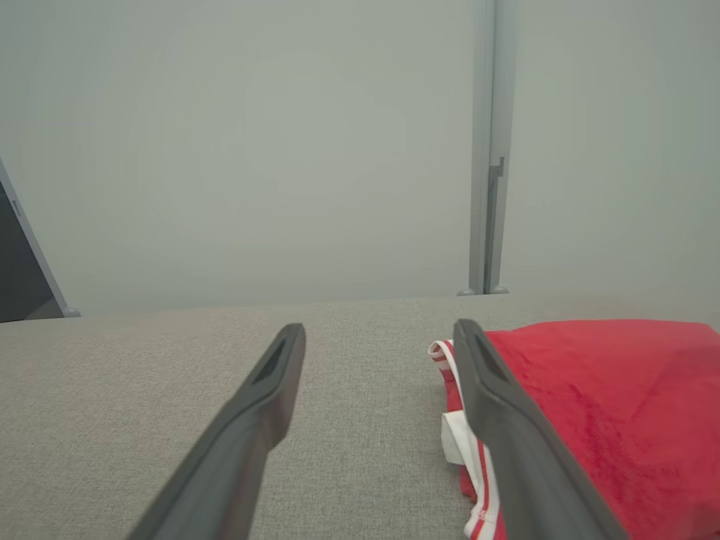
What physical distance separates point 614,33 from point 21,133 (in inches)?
40.18

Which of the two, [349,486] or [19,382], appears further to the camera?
[19,382]

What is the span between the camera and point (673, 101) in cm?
58.0

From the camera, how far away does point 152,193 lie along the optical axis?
2.296 feet

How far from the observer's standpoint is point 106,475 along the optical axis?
25.4 centimetres

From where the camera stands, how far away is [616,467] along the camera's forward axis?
0.184 metres

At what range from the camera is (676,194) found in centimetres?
64.5

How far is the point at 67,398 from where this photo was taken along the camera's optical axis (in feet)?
1.125

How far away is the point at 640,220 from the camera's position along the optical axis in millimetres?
671

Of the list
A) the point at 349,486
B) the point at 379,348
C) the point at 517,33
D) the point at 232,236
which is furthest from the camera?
the point at 232,236

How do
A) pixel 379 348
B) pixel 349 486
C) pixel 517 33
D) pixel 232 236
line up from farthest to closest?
pixel 232 236 > pixel 517 33 > pixel 379 348 > pixel 349 486

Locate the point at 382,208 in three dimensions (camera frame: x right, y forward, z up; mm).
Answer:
(42, 706, 117)

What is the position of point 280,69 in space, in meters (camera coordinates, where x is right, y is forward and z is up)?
(-0.132, 0.605, 0.331)

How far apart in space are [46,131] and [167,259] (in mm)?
301

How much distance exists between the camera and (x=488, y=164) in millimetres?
654

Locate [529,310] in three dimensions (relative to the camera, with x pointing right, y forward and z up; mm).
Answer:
(186, 400, -44)

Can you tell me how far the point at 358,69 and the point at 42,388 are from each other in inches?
23.43

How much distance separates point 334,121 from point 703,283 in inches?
32.00

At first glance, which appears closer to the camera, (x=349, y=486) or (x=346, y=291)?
(x=349, y=486)

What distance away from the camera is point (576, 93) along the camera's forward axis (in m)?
0.590

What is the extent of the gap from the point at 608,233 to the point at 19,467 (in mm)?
873

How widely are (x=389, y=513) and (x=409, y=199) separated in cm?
56.1

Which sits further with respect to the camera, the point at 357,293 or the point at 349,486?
the point at 357,293
